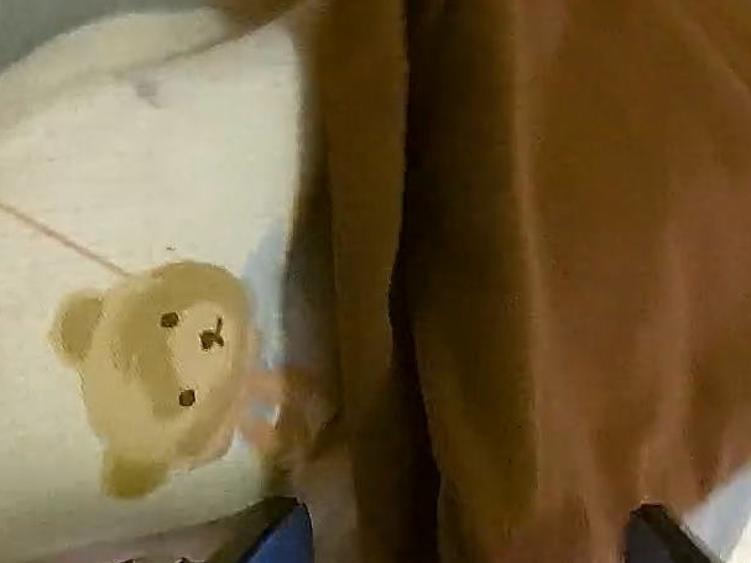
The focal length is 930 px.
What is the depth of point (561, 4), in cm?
18.9
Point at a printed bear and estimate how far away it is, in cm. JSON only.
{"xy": [163, 371], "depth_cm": 12.7}
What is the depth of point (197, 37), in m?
0.137
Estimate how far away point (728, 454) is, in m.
0.254
